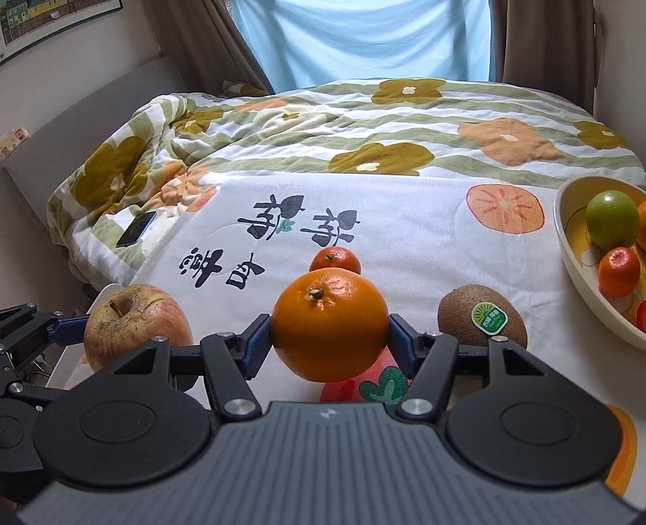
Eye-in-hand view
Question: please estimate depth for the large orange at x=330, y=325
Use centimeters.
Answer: The depth is 11.7 centimeters.

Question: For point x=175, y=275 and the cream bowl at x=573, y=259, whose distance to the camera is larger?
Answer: The more distant is point x=175, y=275.

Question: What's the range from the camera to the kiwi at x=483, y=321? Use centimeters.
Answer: About 14.6 centimeters.

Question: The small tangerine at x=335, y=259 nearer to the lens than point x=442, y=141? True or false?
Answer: True

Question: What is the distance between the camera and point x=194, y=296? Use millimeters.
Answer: Point x=194, y=296 sits about 252 millimeters away.

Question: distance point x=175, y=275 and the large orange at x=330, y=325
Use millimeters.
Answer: I get 221 millimeters.

